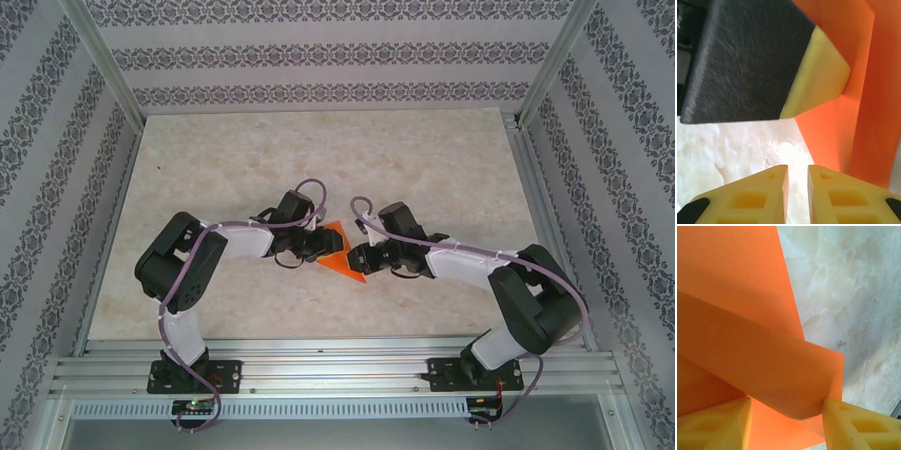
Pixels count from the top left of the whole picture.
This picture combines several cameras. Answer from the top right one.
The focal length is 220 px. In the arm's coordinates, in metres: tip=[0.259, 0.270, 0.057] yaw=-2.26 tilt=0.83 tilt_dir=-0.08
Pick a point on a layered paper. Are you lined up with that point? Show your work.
Layered paper: pixel (887, 67)
Where the gripper would land if lowered vertically: (840, 163)
Error right in the picture: about 0.032 m
Error up in the picture: about 0.054 m
Picture right, in the arm's axes = (cos(yaw), sin(yaw)) = (cos(-2.26), sin(-2.26)) = (-0.636, -0.772)
Picture up, in the arm's axes = (-sin(yaw), cos(yaw)) = (0.772, -0.636)
Move = error right * picture right + error up * picture up = 0.032 * (-0.636, -0.772) + 0.054 * (0.772, -0.636) = (0.021, -0.059) m
Goal = tip + move = (0.259, 0.270) + (0.021, -0.059) = (0.280, 0.211) m
Length of the move = sqrt(0.021^2 + (-0.059)^2) = 0.063 m
Lined up (within 0.02 m)? 0.063 >= 0.02, so no
